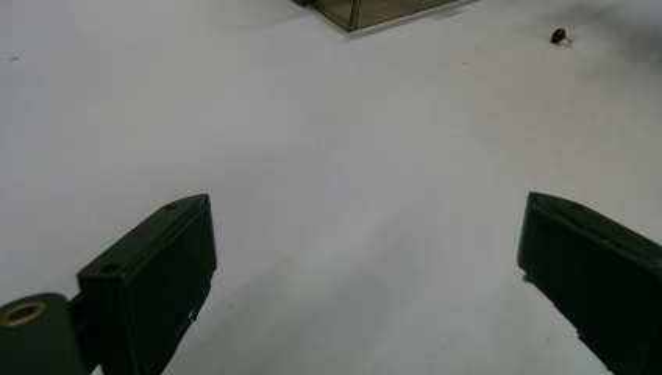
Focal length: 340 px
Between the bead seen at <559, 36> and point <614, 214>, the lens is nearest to point <614, 214>.
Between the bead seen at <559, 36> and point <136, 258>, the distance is 36cm.
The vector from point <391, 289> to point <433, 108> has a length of 12cm.
